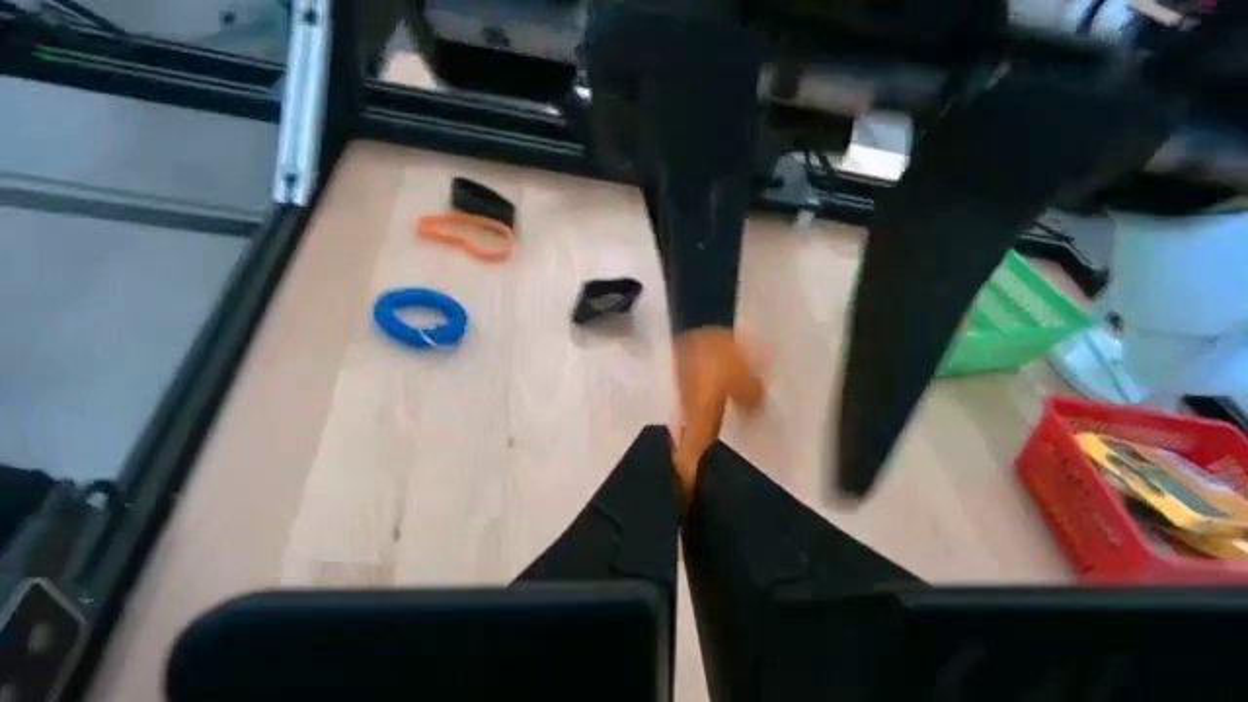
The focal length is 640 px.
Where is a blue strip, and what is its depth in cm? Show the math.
Location: (422, 338)
Edge pixels: (375, 318), (467, 318)
Apparent size = 467 - 375 = 92 px
Physical size ≈ 5.3 cm
Depth = focal length · physical size / apparent size = 640 · 5.3 / 92 = 36.9 cm
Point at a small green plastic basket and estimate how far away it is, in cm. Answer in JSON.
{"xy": [1011, 303], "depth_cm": 52.4}
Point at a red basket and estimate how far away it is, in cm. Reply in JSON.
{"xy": [1112, 552], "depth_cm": 34.4}
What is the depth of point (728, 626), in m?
0.077
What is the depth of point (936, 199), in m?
0.111
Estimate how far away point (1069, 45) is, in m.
0.114
